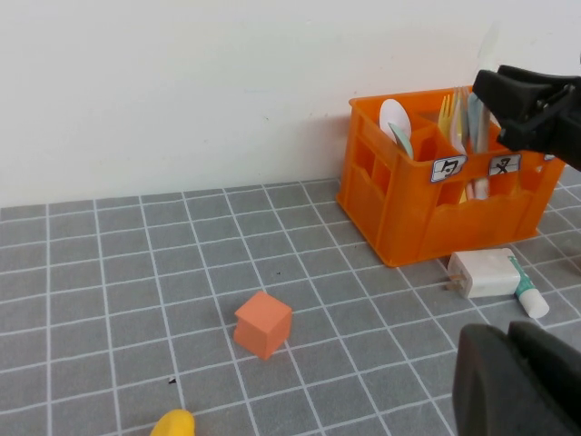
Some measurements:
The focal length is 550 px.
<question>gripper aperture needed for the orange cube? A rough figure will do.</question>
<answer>Approx. 5 cm</answer>
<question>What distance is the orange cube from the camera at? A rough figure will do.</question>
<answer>Approx. 47 cm</answer>
